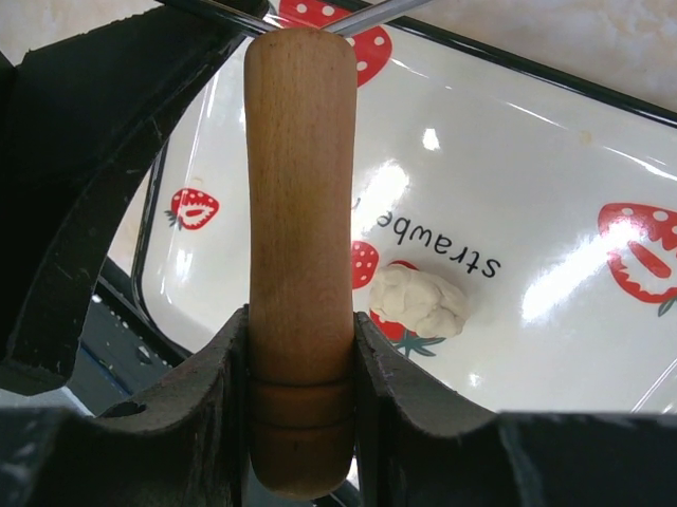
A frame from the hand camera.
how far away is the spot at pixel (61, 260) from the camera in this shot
9.9 cm
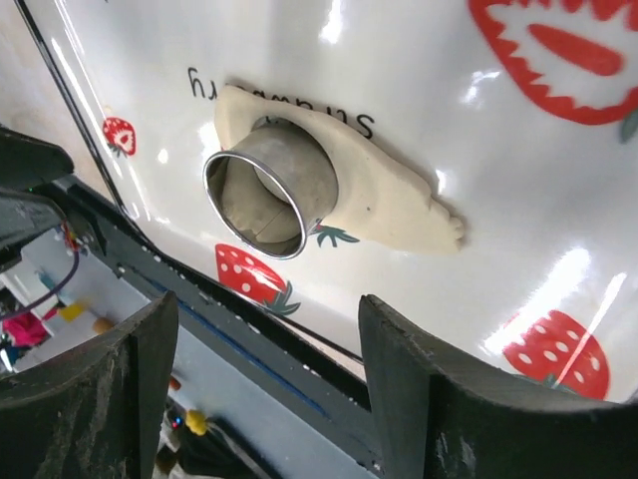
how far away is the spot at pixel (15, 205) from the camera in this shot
15.4 cm
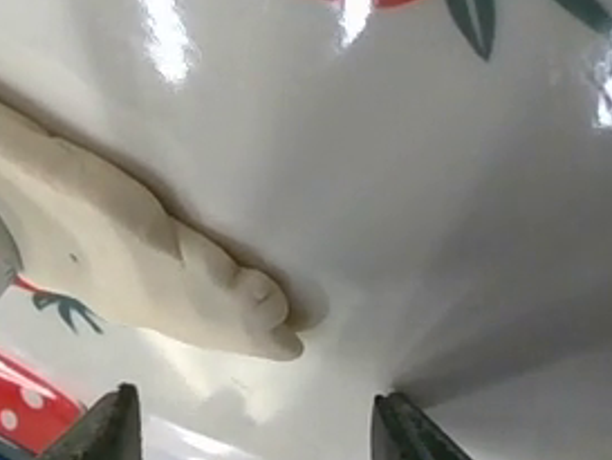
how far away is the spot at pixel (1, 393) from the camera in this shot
29.4 cm
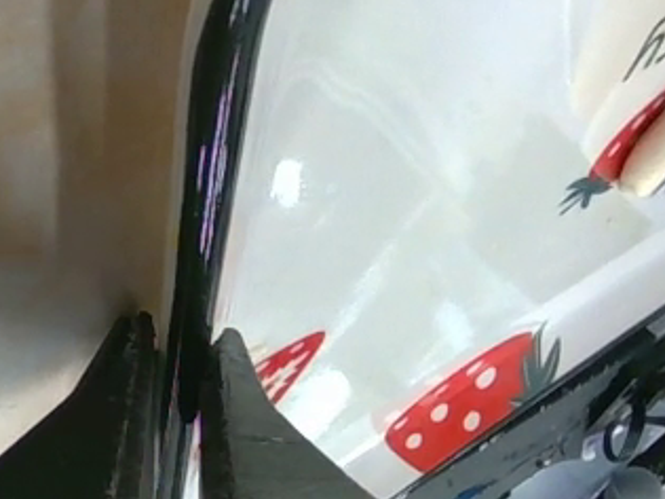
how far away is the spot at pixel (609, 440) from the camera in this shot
57.9 cm
